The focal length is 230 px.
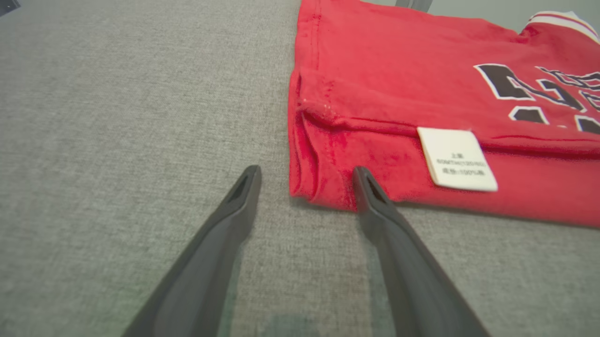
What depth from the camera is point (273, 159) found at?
108 millimetres

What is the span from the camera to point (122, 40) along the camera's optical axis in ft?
0.51

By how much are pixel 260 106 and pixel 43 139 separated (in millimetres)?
105

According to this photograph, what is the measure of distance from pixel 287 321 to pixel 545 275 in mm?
108

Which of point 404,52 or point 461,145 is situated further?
point 404,52

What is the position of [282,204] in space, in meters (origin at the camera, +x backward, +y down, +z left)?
(-0.096, 0.019, 0.007)

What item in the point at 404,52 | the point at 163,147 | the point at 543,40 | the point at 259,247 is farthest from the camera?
the point at 543,40

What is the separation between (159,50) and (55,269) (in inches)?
5.31

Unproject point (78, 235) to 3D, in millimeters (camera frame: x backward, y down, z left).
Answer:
(-82, 28, 83)

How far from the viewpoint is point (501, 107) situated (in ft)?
0.48

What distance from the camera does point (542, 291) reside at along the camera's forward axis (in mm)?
86

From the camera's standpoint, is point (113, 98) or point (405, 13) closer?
point (113, 98)

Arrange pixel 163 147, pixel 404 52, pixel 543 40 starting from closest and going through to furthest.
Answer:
pixel 163 147 < pixel 404 52 < pixel 543 40

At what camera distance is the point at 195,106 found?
0.12 meters

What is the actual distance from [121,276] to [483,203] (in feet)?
0.47

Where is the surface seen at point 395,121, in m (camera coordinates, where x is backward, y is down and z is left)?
(-0.110, -0.019, -0.046)

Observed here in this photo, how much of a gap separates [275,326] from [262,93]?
0.363ft

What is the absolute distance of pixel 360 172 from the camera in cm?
9.7

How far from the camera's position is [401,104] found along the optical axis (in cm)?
11.8

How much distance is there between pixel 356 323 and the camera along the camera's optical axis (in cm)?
7.6

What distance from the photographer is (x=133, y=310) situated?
0.07m

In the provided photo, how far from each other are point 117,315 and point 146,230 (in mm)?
28

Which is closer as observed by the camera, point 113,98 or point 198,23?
point 113,98
